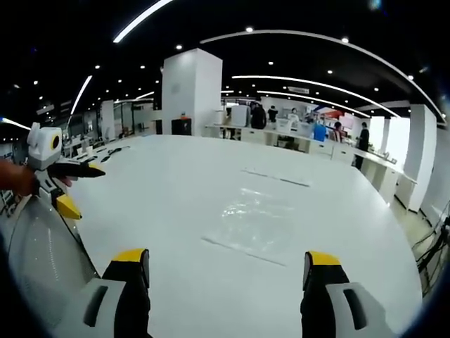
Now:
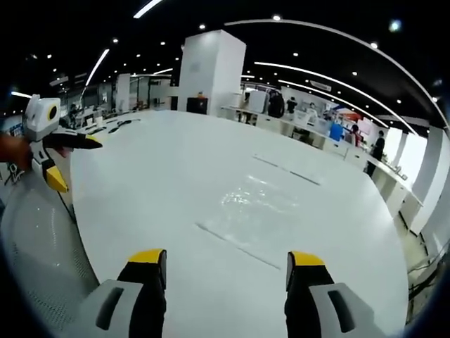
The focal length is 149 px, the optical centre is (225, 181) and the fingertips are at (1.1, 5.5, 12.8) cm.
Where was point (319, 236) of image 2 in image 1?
[317, 233]
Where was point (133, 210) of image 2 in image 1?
[140, 233]
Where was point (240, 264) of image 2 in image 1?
[248, 267]
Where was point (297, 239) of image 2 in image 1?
[299, 239]
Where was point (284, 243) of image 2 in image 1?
[286, 243]
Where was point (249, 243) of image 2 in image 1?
[253, 248]
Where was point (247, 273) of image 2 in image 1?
[256, 273]
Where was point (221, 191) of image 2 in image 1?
[218, 207]
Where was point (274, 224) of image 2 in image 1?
[273, 228]
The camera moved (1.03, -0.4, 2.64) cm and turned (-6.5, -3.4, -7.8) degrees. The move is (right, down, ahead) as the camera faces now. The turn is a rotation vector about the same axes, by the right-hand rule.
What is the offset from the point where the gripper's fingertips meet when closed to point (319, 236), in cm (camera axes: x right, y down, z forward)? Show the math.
Same point in image 1: (317, 233)
Lens distortion: too large to triangulate
Estimated depth ≈ 25.1 cm
Right of the camera ≈ 19.8 cm
Down from the camera ≈ 11.7 cm
Offset = (right, down, depth) - fingertips = (19.8, 11.7, 25.1) - (1.1, 5.5, 12.8) = (18.7, 6.2, 12.3) cm
Between the fingers? no
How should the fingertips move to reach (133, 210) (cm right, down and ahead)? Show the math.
Same point in image 1: (140, 233)
Lens distortion: too large to triangulate
Estimated depth ≈ 25.0 cm
Right of the camera ≈ -18.2 cm
Down from the camera ≈ 5.9 cm
Offset = (right, down, depth) - fingertips = (-18.2, 5.9, 25.0) - (1.1, 5.5, 12.8) = (-19.3, 0.4, 12.2) cm
Between the fingers? no
